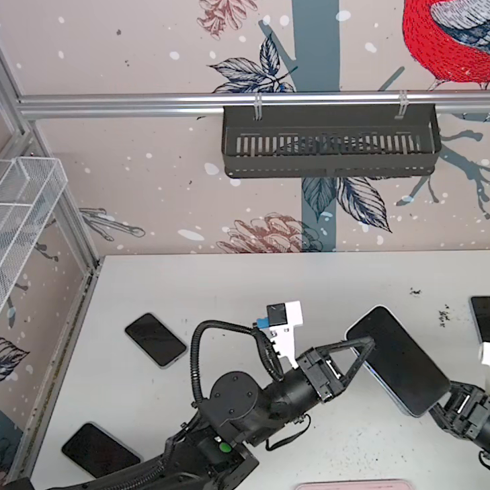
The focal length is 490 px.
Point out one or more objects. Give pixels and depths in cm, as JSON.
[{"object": "black phone", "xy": [95, 444], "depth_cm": 93.0}, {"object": "black phone", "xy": [152, 335], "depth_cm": 109.4}]
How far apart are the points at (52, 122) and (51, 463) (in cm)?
68.1
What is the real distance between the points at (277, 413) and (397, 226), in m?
0.758
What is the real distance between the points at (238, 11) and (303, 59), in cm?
14.4
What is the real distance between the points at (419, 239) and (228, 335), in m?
0.758
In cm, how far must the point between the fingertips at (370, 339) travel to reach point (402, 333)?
4.6
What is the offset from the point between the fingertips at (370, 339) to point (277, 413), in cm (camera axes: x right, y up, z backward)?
-12.2, -9.1, 3.4
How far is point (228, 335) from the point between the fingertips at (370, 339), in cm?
19.0
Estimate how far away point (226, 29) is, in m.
0.893
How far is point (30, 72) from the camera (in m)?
0.942
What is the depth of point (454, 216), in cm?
122.3
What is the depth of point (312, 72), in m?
0.960
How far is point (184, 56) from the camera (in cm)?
92.9
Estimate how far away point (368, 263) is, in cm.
125.5
